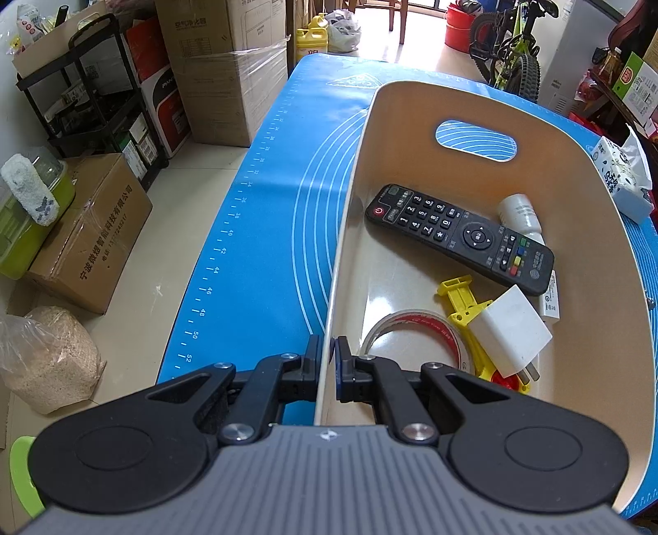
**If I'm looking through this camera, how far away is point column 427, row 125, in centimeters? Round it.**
23

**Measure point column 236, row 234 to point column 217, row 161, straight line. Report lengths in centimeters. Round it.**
82

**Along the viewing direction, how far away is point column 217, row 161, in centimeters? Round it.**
96

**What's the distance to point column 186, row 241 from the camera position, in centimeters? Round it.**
80

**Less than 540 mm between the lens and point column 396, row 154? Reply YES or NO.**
YES.

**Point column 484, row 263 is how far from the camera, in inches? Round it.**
8

